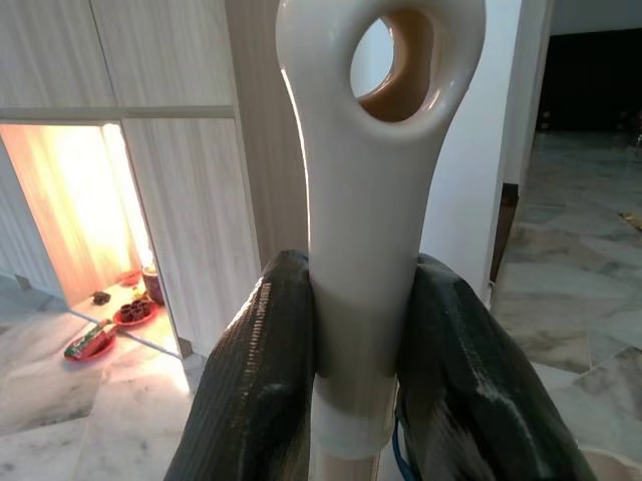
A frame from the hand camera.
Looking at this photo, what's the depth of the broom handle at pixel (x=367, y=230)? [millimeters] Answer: About 68 mm
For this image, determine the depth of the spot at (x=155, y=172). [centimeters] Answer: About 101 cm
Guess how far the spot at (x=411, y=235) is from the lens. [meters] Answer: About 0.07 m
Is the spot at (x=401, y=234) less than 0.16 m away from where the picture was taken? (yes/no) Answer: Yes
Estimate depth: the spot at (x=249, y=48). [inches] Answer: About 32 in
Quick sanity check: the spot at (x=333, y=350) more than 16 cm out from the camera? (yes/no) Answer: No
